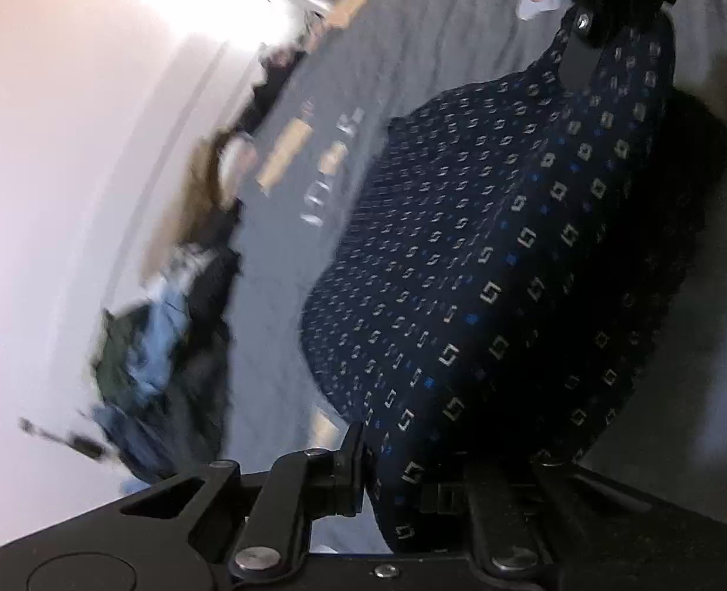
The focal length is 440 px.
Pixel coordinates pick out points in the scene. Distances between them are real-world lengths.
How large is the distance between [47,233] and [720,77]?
2061 mm

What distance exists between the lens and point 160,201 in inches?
66.35

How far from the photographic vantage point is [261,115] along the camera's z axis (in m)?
1.463

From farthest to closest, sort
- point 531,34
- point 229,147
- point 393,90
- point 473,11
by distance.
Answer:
point 229,147 > point 393,90 > point 473,11 > point 531,34

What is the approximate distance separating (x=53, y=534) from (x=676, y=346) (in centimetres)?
22.5

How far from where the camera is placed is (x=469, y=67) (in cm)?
39.5

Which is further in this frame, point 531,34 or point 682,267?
point 531,34

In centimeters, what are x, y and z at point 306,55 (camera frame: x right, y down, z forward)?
(-20.7, -84.0, 137.2)

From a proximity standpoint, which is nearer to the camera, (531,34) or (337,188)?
(531,34)

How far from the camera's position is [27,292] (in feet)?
4.936

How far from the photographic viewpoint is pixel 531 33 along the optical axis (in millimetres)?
327

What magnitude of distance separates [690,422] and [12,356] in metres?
2.200

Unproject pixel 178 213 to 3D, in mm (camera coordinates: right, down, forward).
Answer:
(-650, -292, 1435)

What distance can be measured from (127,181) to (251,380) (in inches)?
58.24

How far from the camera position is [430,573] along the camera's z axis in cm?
5.8

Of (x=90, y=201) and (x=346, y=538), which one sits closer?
(x=346, y=538)

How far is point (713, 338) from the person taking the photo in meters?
0.147

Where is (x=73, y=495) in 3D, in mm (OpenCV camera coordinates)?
(-1461, 948, 1668)

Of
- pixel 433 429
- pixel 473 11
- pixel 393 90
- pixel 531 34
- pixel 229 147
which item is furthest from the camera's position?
pixel 229 147

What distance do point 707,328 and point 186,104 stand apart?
197.6 cm

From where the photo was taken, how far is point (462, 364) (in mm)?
109

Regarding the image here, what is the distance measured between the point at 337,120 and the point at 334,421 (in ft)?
1.681

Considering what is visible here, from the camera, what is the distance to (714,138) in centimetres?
16.7
